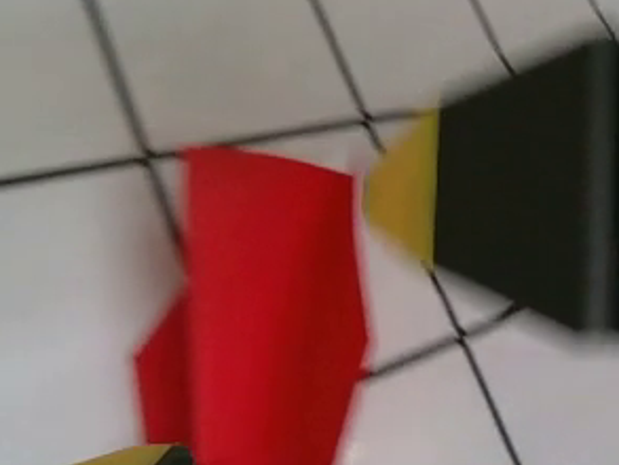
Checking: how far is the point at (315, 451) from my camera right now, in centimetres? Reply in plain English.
Looking through the camera, the point at (315, 451) is about 26.7 cm away.

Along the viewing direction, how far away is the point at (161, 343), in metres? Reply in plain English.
Measured from the camera, the point at (161, 343) is 0.281 m away.

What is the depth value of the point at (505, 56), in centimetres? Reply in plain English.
The z-distance from the camera to the point at (505, 56) is 41.9 cm.

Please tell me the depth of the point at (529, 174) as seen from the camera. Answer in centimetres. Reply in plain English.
The z-distance from the camera to the point at (529, 174) is 15.4 cm.

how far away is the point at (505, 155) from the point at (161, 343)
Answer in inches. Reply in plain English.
The real-world distance between the point at (161, 343) and the point at (505, 155) is approximately 6.2 in.

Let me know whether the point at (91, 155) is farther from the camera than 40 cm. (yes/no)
No.

